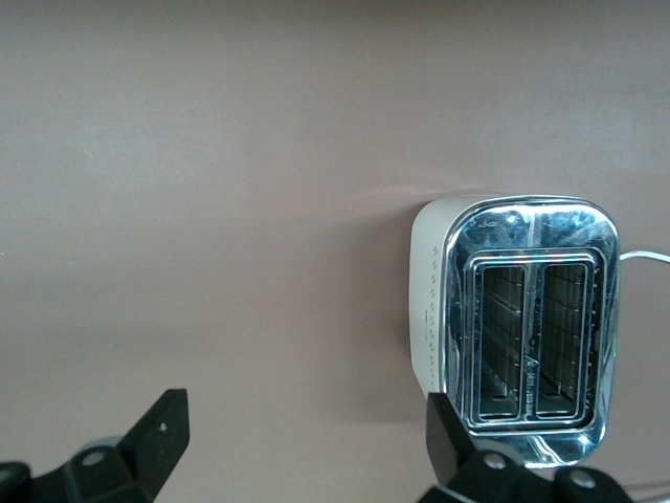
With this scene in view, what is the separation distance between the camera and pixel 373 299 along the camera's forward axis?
1.723ft

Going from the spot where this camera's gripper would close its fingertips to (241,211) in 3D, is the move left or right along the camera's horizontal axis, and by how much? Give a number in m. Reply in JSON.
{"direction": "left", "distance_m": 0.110}

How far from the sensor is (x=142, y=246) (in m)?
0.514

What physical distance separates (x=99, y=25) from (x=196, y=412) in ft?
1.637

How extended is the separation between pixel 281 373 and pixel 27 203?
0.387m

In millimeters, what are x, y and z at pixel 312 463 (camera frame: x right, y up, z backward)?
(-35, -292, -559)

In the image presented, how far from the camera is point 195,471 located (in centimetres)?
55.9

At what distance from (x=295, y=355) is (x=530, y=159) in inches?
15.33

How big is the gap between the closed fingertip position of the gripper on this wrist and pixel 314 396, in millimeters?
404

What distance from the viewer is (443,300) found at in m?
0.347

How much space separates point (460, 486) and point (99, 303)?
1.796ft

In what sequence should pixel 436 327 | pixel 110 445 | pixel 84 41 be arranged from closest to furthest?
pixel 110 445, pixel 436 327, pixel 84 41

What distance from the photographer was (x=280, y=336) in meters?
0.532

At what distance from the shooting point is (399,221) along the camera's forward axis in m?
0.511

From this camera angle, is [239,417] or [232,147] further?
[239,417]

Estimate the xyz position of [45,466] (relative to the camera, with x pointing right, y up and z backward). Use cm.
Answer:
(-40.4, -29.5, -55.5)

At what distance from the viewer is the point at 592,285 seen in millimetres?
343

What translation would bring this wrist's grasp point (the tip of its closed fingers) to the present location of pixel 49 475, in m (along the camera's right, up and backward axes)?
(-0.066, 0.001, 0.057)

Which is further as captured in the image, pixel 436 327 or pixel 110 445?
pixel 436 327

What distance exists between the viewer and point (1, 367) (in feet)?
1.757

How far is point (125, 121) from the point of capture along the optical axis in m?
0.491

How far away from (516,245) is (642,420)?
1.367 feet

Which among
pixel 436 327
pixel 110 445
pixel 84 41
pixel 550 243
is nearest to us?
pixel 110 445

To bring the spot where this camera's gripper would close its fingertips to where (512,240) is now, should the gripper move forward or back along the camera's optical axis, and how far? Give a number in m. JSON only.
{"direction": "forward", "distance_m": 0.169}

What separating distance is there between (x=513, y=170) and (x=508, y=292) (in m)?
0.200

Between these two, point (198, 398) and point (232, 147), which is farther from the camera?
point (198, 398)

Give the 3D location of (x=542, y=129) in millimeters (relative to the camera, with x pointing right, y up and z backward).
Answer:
(253, 153, -496)
